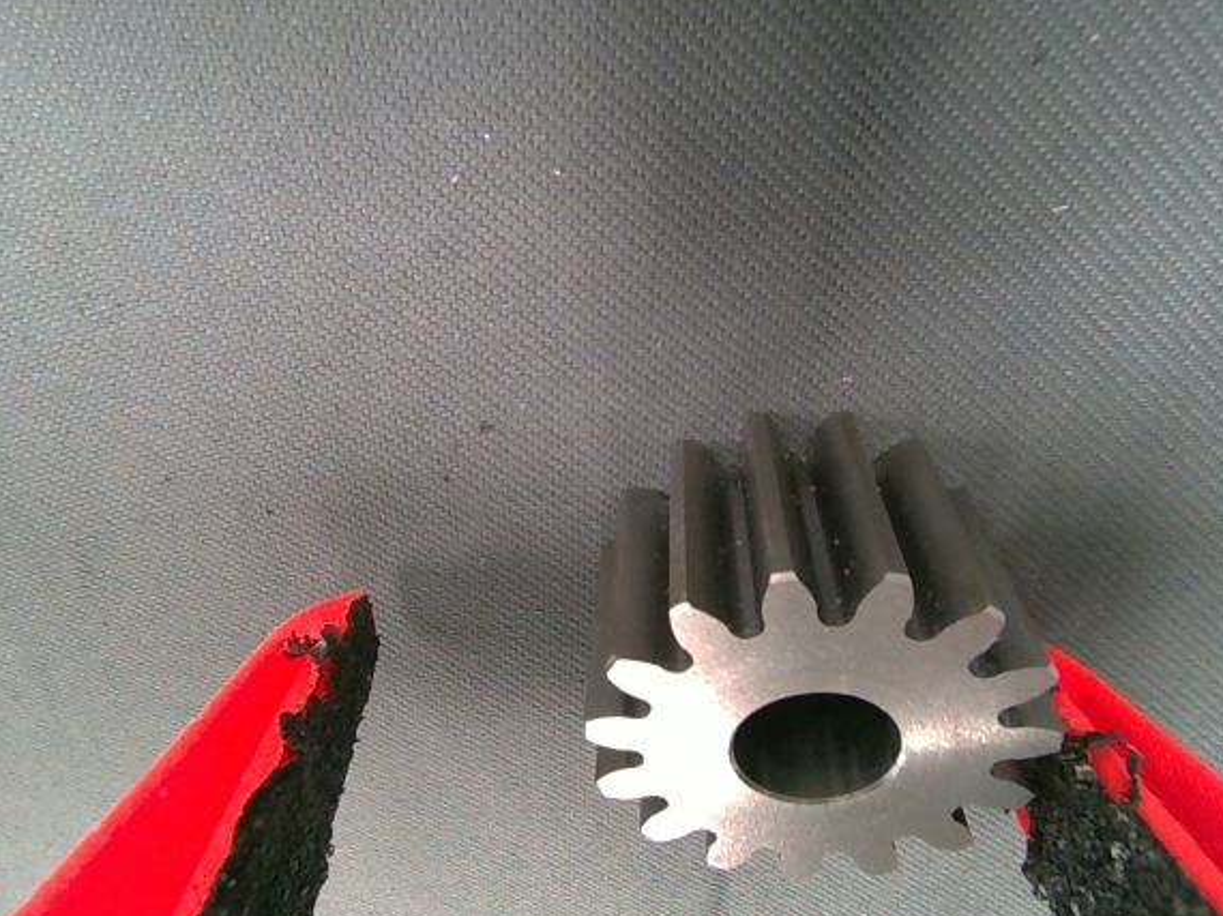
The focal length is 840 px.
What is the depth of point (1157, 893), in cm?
6.6
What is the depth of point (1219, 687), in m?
0.102
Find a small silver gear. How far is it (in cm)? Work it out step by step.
Location: (822, 674)
Edges: (597, 646), (1041, 646)
Span in pixels = 1041 - 597 = 444 px
Physical span: about 3.8 cm
Distance = focal length * physical span / span in pixels = 840 * 3.8 / 444 = 7.2 cm
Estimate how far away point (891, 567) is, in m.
0.065
